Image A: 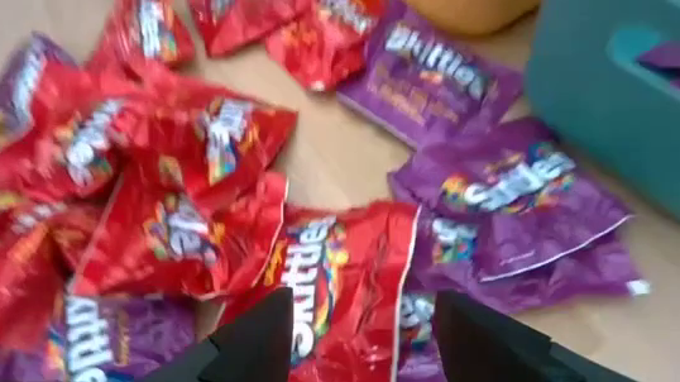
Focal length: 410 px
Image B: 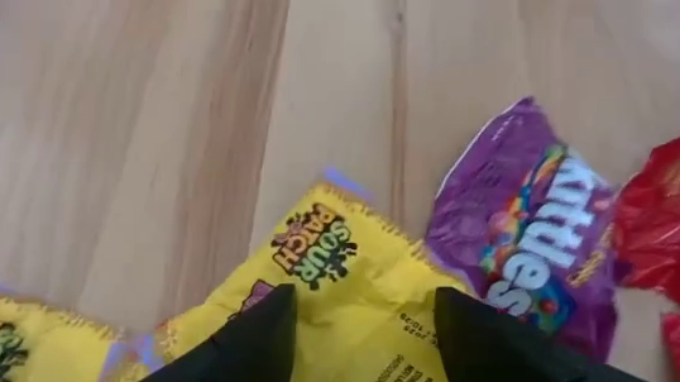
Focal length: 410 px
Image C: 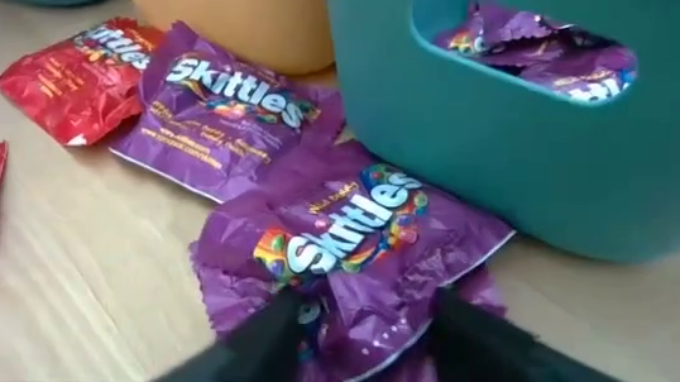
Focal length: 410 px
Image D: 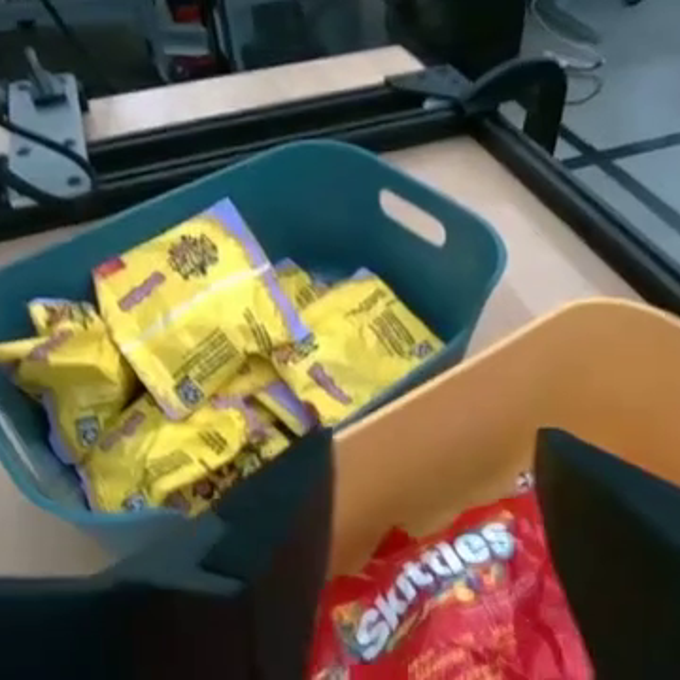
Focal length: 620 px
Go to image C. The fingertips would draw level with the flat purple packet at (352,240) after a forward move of 0.008 meters.
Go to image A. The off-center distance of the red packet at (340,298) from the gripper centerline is 0.007 meters to the left.
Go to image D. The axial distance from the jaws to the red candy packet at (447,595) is 0.050 meters.
